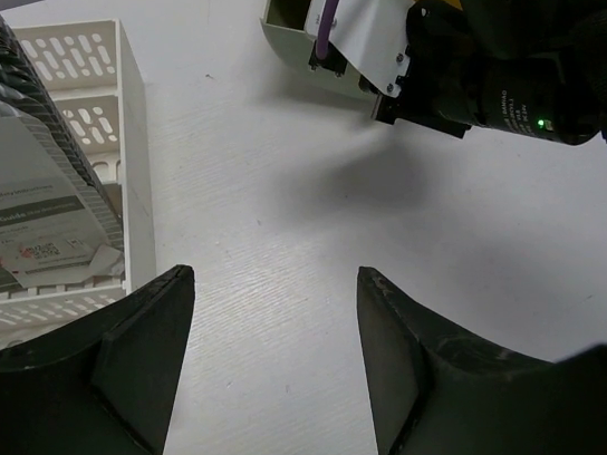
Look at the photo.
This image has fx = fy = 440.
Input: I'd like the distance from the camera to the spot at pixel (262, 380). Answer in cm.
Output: 36.7
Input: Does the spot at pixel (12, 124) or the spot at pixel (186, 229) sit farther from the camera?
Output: spot at pixel (186, 229)
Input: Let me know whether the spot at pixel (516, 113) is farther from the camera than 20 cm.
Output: yes
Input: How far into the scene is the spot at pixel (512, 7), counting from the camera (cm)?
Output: 20.3
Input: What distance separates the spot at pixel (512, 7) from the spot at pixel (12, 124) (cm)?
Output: 25.1
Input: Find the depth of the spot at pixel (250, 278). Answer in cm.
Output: 39.7
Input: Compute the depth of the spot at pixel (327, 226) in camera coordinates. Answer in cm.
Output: 42.3
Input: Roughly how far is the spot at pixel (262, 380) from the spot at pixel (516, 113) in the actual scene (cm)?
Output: 27.4
